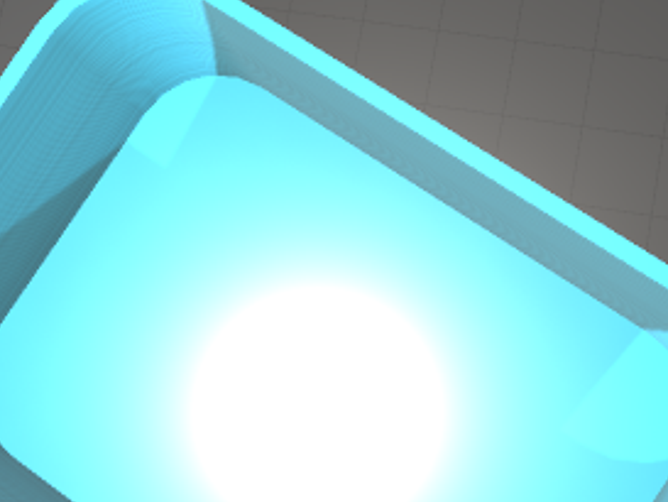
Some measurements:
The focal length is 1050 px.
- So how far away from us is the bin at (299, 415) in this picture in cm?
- 33.2 cm
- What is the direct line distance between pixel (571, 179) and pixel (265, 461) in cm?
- 13.2 cm
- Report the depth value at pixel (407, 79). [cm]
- 34.7 cm
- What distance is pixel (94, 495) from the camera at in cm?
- 33.7 cm
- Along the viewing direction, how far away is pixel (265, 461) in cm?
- 33.1 cm
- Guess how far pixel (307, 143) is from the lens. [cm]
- 34.5 cm
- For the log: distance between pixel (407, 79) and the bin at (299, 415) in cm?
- 11.5 cm
